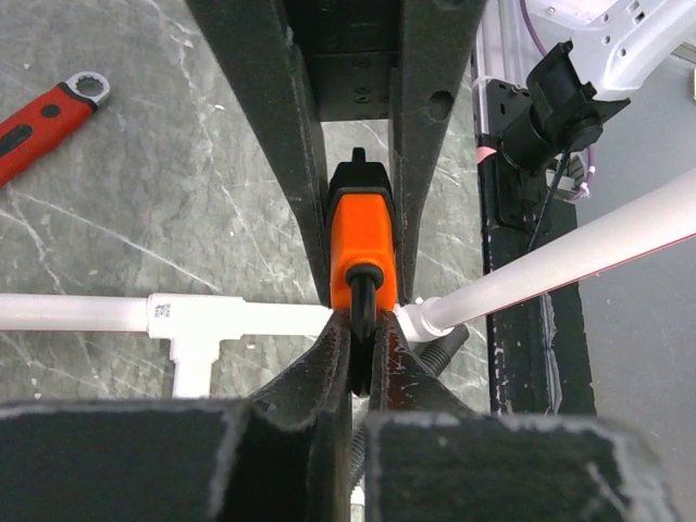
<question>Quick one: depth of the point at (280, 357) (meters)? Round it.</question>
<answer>0.39 m</answer>
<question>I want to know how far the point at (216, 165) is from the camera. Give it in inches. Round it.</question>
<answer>17 in</answer>
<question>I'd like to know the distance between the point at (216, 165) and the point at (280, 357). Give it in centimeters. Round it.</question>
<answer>18 cm</answer>
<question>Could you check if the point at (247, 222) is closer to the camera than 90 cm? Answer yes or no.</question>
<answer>yes</answer>
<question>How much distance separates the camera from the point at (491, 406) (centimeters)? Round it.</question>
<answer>44 cm</answer>
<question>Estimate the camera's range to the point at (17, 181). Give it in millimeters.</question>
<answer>383 mm</answer>
